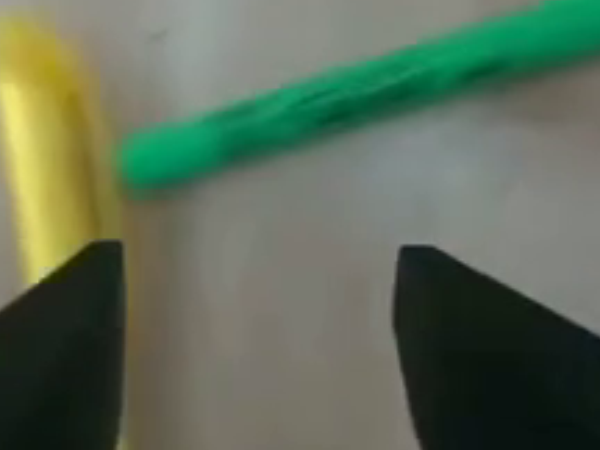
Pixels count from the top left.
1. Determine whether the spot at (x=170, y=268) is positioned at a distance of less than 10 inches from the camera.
yep
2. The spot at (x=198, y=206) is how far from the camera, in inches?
Roughly 5.8 inches from the viewpoint.
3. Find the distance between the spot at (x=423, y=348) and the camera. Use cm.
Roughly 10.0 centimetres from the viewpoint.
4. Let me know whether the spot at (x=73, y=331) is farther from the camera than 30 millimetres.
yep
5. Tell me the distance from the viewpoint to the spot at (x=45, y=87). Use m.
0.138 metres, roughly.
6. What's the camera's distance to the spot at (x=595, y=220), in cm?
Roughly 15.1 centimetres.
